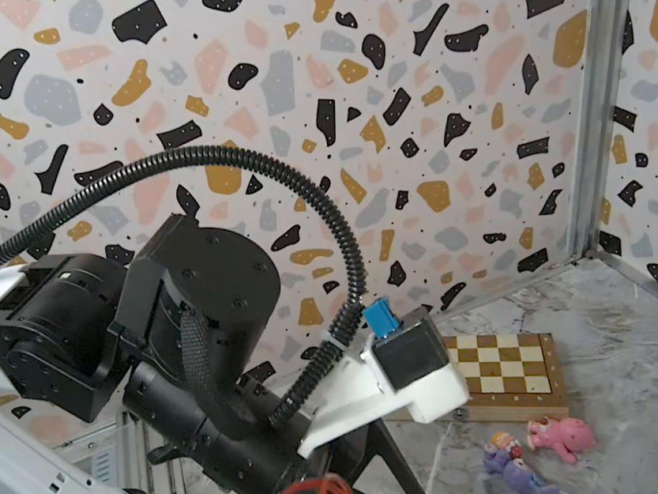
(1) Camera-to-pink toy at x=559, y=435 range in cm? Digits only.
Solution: 61.6
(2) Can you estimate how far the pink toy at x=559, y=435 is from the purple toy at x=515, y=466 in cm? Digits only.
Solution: 7.1
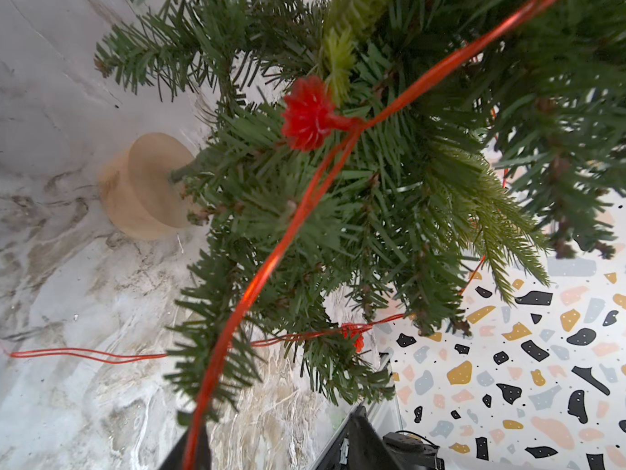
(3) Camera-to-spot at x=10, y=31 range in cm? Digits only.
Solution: 20.5
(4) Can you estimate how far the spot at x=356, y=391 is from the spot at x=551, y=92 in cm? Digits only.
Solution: 14.2
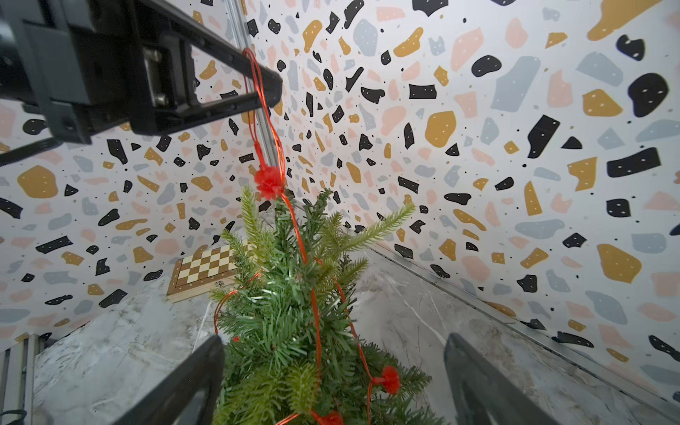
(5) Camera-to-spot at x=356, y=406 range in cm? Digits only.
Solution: 19.0
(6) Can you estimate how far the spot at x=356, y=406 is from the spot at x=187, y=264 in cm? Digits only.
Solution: 62.8
